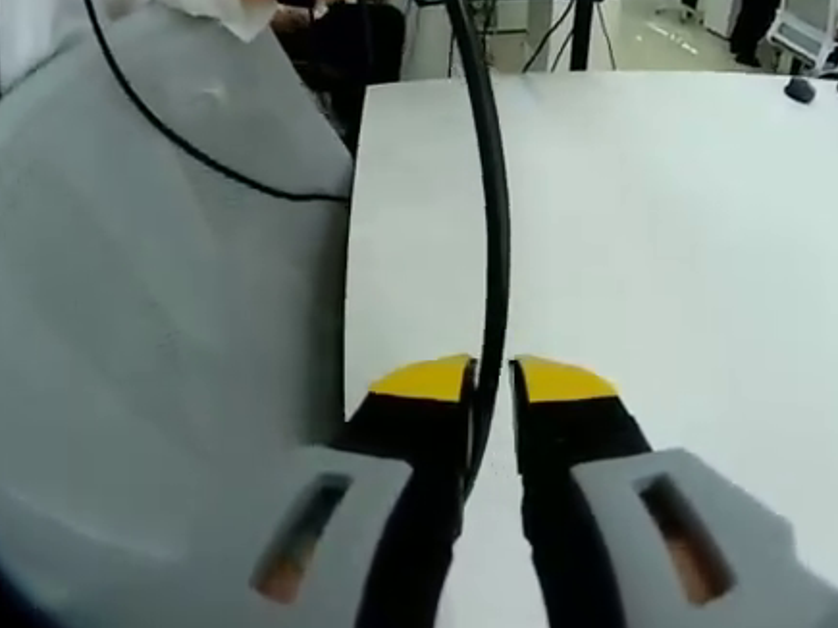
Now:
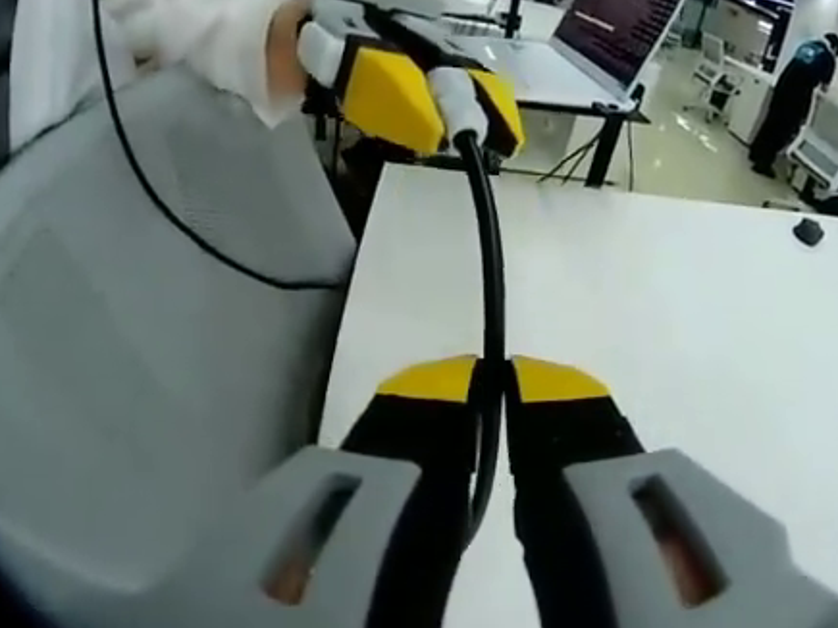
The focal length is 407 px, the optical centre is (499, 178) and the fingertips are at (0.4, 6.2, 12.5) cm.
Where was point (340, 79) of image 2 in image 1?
out of view
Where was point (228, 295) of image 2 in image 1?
[232, 209]
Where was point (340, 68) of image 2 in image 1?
out of view
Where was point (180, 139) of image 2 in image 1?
[163, 62]
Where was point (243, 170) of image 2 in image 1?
[228, 86]
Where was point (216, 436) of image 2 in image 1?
[237, 361]
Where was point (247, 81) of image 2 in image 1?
[218, 0]
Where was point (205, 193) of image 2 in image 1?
[195, 110]
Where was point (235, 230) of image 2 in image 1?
[232, 144]
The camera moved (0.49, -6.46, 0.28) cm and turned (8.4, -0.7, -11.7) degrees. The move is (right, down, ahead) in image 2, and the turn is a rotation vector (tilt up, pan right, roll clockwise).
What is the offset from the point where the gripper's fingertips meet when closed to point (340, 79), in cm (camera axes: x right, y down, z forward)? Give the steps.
Same point in image 1: out of view, so can't triangulate
Depth ≈ 15.0 cm
Right of the camera ≈ -6.3 cm
Down from the camera ≈ -3.9 cm
Offset = (right, down, depth) - fingertips = (-6.3, -3.9, 15.0) - (0.4, 6.2, 12.5) = (-6.7, -10.1, 2.5) cm
If I closed now, would that point be between the fingertips? no
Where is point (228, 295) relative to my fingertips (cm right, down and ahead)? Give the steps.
Same point in image 1: (232, 209)
Lens distortion: too large to triangulate
Depth ≈ 23.1 cm
Right of the camera ≈ -19.0 cm
Down from the camera ≈ 8.2 cm
Offset = (right, down, depth) - fingertips = (-19.0, 8.2, 23.1) - (0.4, 6.2, 12.5) = (-19.4, 2.0, 10.6) cm
If I closed now, would that point be between the fingertips? no
